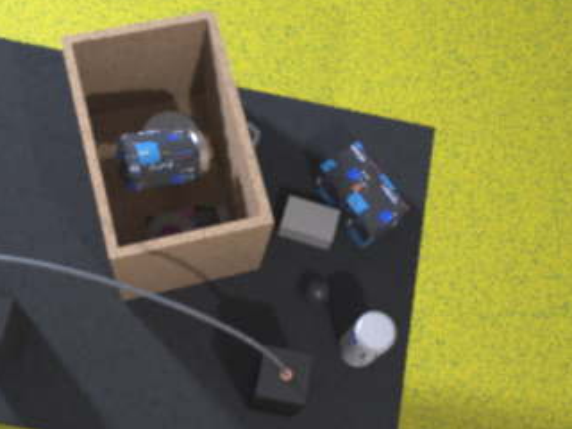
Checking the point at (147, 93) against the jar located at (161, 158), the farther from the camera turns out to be the point at (147, 93).
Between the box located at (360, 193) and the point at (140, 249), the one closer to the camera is the point at (140, 249).
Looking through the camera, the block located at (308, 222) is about 1.23 m away.
